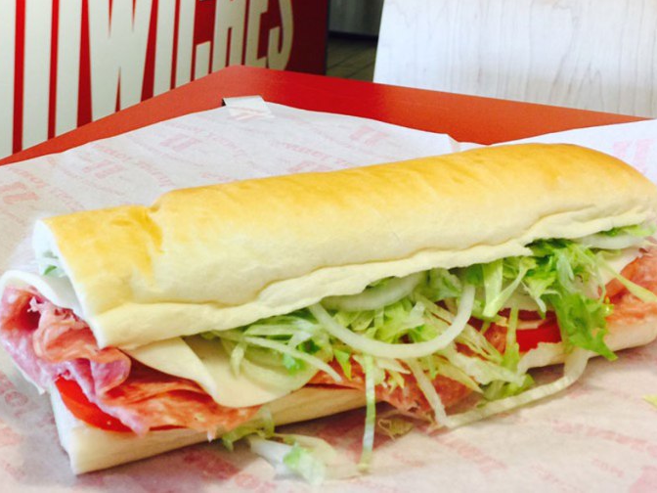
### For a two-finger grasp, how wide is the long bread roll near <310, 264>? Reply in plain English.
For the long bread roll near <310, 264>, the width is 0.064 m.

### How far into the scene is the long bread roll near <310, 264>, counting from the camera? Reply in plain English.
In camera coordinates, the long bread roll near <310, 264> has a depth of 0.400 m.

### Can you measure the long bread roll near <310, 264> to the sliced white onion near <399, 348>? Reply in plain English.
Measured in 3D, the distance from the long bread roll near <310, 264> to the sliced white onion near <399, 348> is 0.033 m.

### Give the depth of the sliced white onion near <399, 348> relative to the camera. Reply in plain English.
The distance between the camera and the sliced white onion near <399, 348> comes out to 0.400 m.

